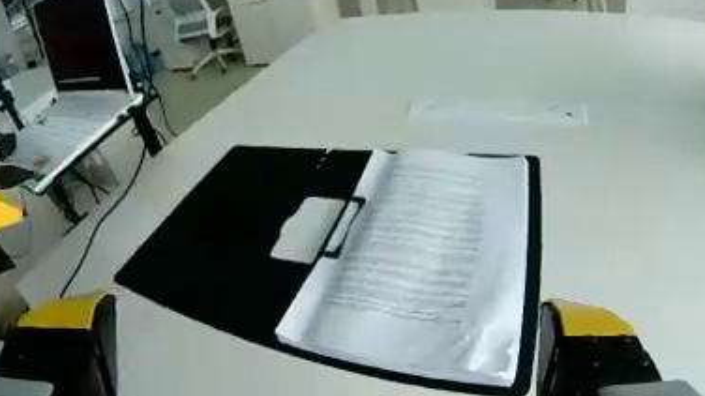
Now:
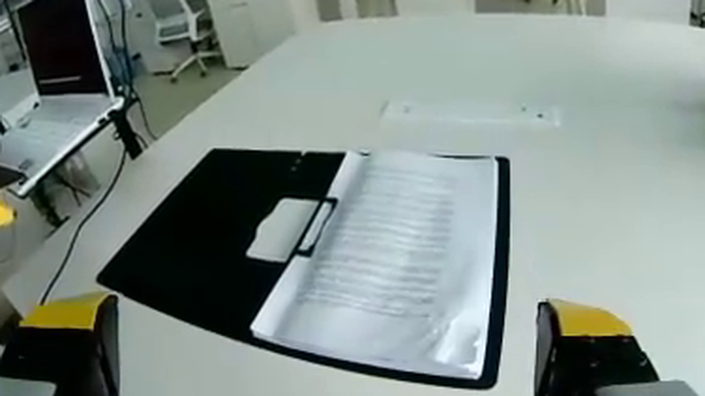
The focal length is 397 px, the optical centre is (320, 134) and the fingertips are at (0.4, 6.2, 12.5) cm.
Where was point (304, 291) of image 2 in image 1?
[331, 294]
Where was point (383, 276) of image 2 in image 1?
[413, 280]
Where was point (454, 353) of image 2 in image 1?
[486, 361]
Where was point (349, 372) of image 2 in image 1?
[376, 379]
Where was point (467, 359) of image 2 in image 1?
[500, 367]
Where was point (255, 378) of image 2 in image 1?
[275, 383]
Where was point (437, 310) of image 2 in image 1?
[469, 316]
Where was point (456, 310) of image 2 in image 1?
[488, 316]
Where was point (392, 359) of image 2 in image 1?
[423, 366]
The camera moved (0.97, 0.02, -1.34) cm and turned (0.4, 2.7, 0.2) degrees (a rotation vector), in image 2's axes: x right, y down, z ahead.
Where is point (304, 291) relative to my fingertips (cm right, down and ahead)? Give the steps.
Same point in image 1: (331, 294)
Lens distortion: small
Corrected for the turn = (331, 294) rotated by (-0.4, -2.7, -0.2) degrees = (313, 297)
Disparity in x = 313 − 304 = 9 px, too small to triangulate
Depth ≈ 36.9 cm
Right of the camera ≈ -1.5 cm
Down from the camera ≈ 15.5 cm
Offset = (right, down, depth) − fingertips = (-1.5, 15.5, 36.9) − (0.4, 6.2, 12.5) = (-1.9, 9.3, 24.4) cm
Between the fingers? no
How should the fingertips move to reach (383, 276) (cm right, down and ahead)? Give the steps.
Same point in image 1: (413, 280)
Lens distortion: too large to triangulate
Depth ≈ 36.7 cm
Right of the camera ≈ 6.2 cm
Down from the camera ≈ 13.9 cm
Offset = (right, down, depth) − fingertips = (6.2, 13.9, 36.7) − (0.4, 6.2, 12.5) = (5.8, 7.7, 24.2) cm
Between the fingers? no
